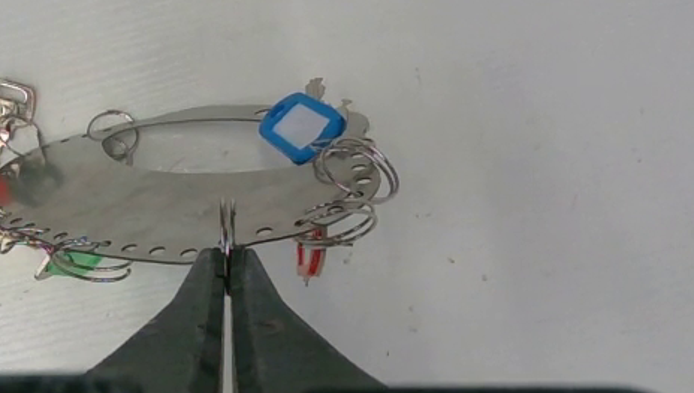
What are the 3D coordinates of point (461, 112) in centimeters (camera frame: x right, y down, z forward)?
(5.1, -3.9, 30.9)

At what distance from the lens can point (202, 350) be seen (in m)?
0.087

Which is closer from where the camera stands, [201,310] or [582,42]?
[201,310]

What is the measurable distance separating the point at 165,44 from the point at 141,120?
38 mm

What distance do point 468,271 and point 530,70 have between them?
0.098m

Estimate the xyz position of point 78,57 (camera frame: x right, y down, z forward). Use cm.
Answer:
(-12.3, -6.4, 28.0)

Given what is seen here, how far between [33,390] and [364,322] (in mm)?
264

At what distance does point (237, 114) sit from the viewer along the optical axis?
29.0 cm

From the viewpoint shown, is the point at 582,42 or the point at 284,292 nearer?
the point at 284,292

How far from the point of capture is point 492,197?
307 mm

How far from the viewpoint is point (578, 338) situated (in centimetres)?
30.6

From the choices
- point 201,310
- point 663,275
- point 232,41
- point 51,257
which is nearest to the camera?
point 201,310

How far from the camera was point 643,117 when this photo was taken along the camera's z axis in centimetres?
32.5

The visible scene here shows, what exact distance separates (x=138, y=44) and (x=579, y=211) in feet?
0.706

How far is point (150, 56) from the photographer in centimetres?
28.6

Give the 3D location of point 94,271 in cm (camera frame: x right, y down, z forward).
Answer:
(-11.0, 3.3, 27.0)

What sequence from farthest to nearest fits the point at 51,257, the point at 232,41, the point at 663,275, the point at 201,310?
the point at 663,275 → the point at 232,41 → the point at 51,257 → the point at 201,310

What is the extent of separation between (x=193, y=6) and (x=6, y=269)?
0.147m

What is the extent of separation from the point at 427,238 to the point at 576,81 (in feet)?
0.339

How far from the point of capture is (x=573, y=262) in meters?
0.310

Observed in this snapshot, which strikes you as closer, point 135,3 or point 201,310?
point 201,310

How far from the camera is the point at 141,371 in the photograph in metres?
0.078

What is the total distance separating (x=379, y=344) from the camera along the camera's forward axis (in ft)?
0.950
